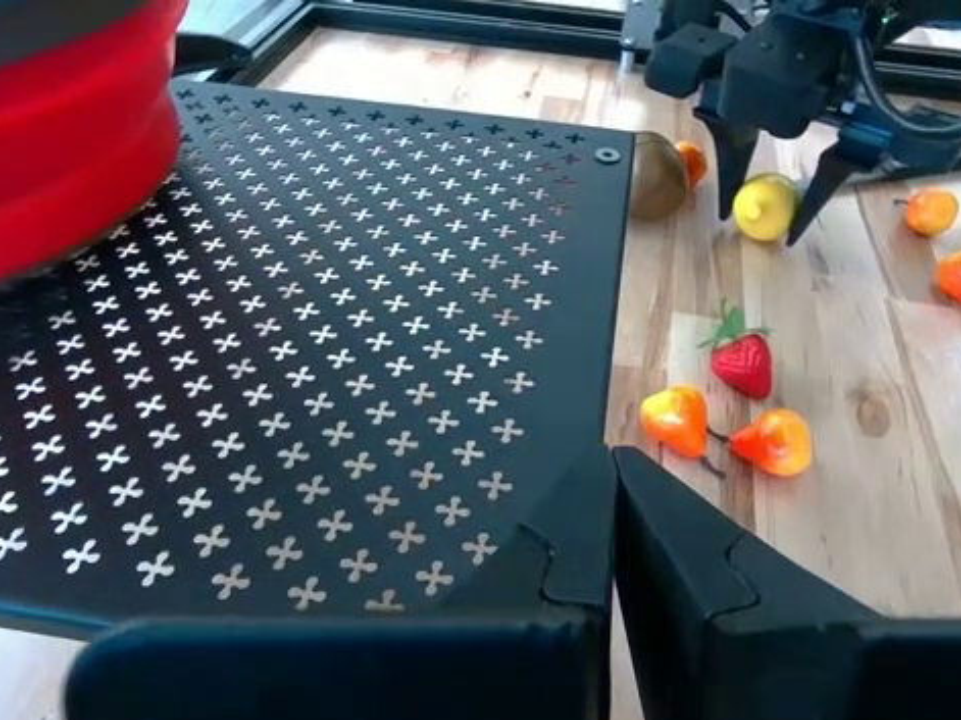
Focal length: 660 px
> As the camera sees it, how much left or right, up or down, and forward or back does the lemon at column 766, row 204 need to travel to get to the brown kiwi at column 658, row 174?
left by 0.068 meters; up by 0.024 meters; forward by 0.014 meters
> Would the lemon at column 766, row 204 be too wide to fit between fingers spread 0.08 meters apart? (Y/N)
N
